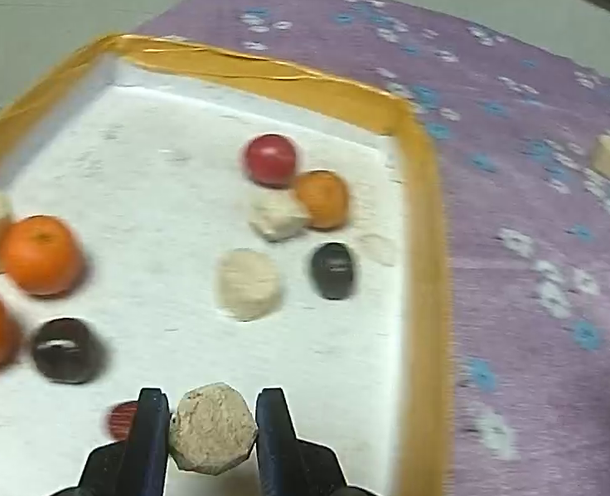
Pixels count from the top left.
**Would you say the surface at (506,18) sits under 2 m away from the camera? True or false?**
true

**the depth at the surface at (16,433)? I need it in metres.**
0.153 m

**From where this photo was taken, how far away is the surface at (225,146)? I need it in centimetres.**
30.8 cm

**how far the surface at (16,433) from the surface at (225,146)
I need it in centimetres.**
20.9 cm

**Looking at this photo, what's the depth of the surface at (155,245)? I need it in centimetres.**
23.6 cm

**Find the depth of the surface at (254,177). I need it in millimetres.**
282 mm

